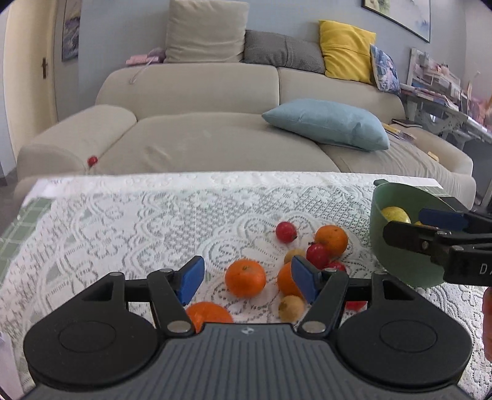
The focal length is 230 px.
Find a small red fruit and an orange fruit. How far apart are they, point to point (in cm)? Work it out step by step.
Small red fruit: pixel (286, 232), depth ≈ 31.1 cm
Orange fruit: pixel (245, 278), depth ≈ 22.4 cm
Gap in the image plane ≈ 6.6 cm
Depth gap = 31.1 - 22.4 = 8.7 cm
Straight-line distance = sqrt(gap in the image plane^2 + depth gap^2) = sqrt(6.6^2 + 8.7^2) = 10.9 cm
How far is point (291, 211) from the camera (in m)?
0.389
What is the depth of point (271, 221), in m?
0.362
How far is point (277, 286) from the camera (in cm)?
25.7
